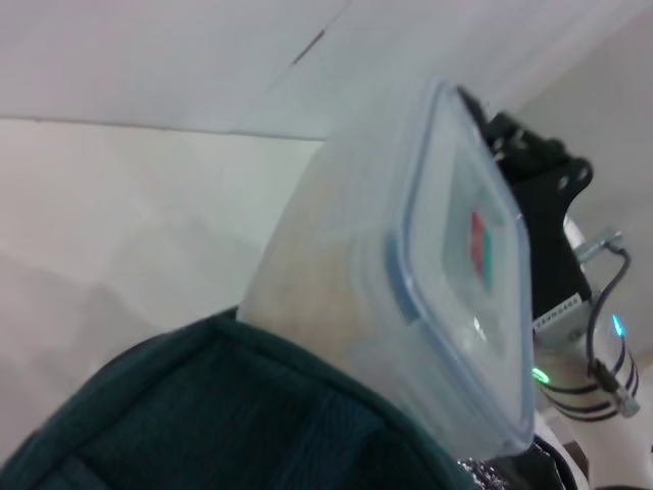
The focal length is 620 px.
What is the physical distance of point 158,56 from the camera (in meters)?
0.467

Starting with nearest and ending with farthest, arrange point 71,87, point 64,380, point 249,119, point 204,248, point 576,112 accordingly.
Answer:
point 64,380
point 71,87
point 204,248
point 249,119
point 576,112

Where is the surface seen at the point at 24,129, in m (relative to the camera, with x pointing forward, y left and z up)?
(0.442, 0.208, 0.084)

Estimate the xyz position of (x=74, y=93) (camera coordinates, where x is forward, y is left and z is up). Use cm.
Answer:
(45.0, 17.6, 11.1)

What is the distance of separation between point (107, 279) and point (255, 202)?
0.231m

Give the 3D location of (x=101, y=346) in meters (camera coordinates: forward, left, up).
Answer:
(0.378, 0.132, -0.060)

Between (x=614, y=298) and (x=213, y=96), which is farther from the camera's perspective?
(x=614, y=298)

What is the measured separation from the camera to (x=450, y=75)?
916 millimetres

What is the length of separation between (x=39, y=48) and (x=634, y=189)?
133.9 centimetres

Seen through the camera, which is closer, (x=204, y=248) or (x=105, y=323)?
(x=105, y=323)

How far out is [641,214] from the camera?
1.411 meters

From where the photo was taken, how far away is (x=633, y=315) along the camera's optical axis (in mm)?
1485

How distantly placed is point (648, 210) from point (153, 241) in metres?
1.269

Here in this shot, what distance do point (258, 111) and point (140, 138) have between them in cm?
15.4

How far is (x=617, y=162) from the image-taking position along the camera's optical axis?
55.12 inches

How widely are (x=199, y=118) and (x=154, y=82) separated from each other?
101 mm

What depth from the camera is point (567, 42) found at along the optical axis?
1147 millimetres

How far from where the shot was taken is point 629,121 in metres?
1.365

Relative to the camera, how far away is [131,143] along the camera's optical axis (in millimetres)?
526

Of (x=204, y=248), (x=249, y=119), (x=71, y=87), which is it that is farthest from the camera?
(x=249, y=119)

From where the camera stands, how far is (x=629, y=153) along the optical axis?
138.5 cm

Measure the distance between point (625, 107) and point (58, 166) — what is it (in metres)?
1.270

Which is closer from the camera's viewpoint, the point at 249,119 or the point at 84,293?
the point at 84,293
